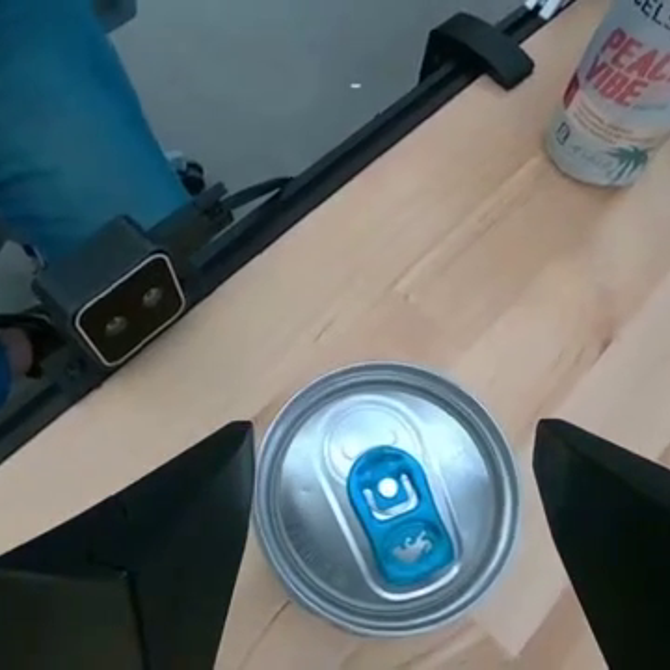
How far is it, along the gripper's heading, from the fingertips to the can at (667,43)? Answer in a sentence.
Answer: The approach depth from the fingertips to the can at (667,43) is about 171mm.
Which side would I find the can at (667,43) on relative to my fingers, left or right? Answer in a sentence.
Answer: To center on the can at (667,43), the arm must translate right.
